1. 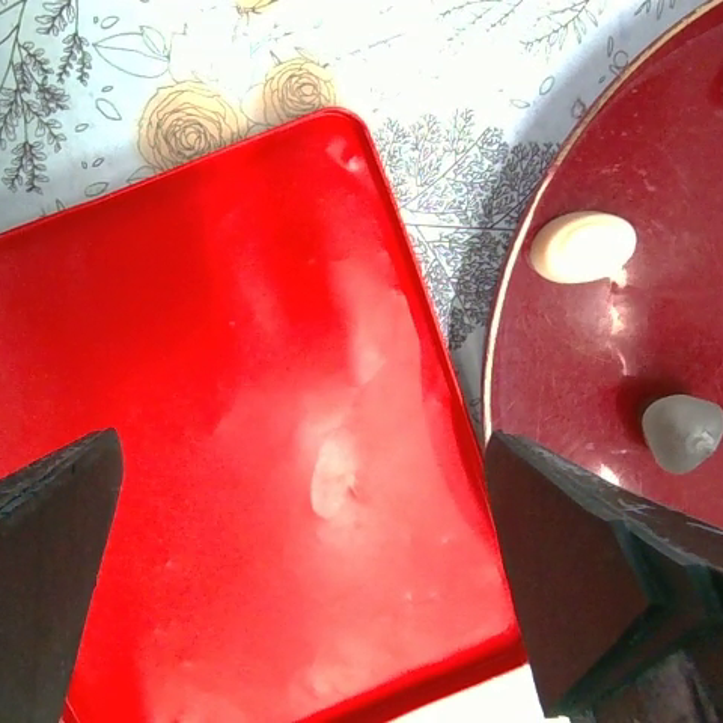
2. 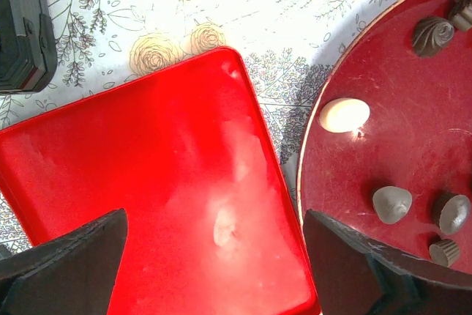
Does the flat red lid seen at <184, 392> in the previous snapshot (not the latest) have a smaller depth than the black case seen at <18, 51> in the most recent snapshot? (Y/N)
N
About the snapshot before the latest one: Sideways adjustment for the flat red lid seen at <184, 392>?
4.8 cm to the left
